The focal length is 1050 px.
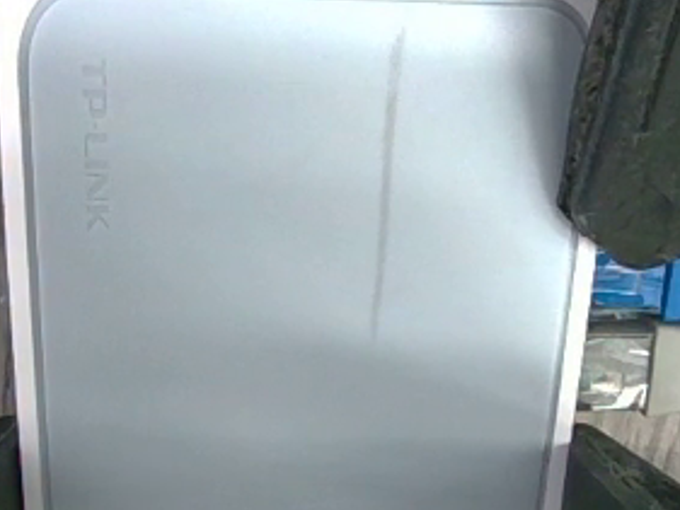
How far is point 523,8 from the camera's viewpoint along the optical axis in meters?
0.116

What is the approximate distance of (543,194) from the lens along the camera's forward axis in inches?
4.79

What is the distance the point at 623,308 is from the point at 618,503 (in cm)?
3.4

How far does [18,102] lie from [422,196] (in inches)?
1.81

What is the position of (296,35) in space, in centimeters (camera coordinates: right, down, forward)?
(-0.5, -2.4, 11.4)

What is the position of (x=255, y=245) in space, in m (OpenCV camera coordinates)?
(-0.010, -0.001, 0.121)

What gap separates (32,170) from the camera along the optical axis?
11.6 cm

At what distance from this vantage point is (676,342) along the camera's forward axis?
141mm

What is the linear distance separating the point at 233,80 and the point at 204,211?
0.049 feet

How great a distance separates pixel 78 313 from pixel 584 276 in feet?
0.196

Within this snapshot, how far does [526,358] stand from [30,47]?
0.068 meters

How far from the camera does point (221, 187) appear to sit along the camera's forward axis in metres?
0.118

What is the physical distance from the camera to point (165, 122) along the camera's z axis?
0.379ft

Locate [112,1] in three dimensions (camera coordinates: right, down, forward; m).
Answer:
(-0.024, -0.027, 0.111)

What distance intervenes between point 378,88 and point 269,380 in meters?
0.037

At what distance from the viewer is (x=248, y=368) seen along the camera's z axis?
0.125 m

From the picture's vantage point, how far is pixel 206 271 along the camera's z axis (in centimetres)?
12.1

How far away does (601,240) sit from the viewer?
0.117 meters
